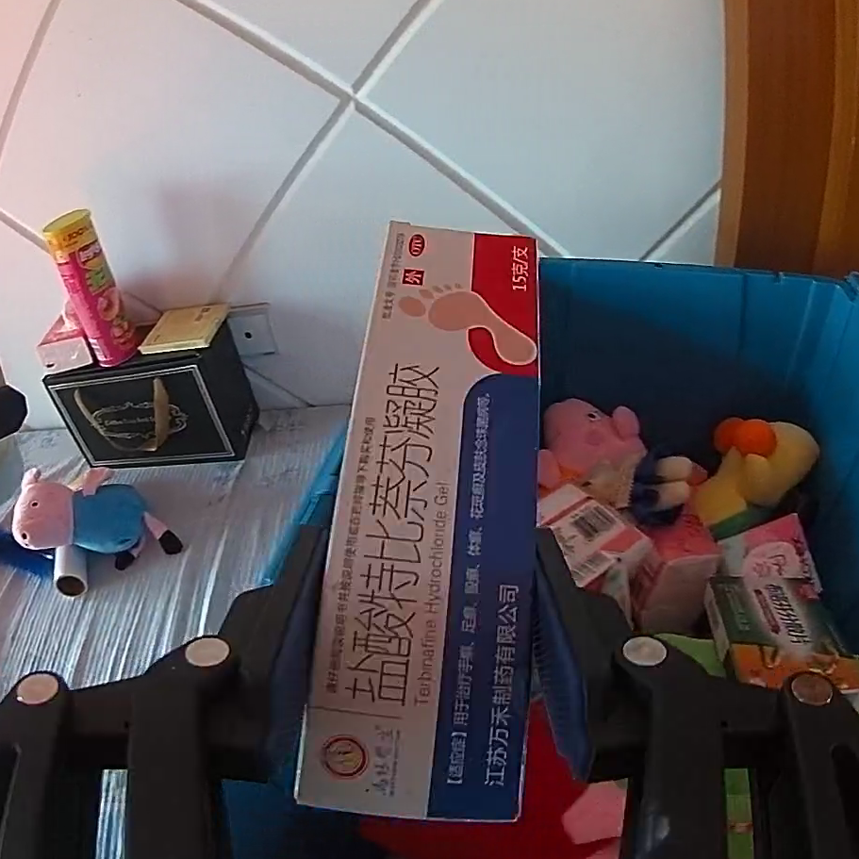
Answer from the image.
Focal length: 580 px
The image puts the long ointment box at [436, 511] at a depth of 0.11 m.
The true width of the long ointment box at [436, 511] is 0.04 m.
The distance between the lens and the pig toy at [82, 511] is 0.63 m.
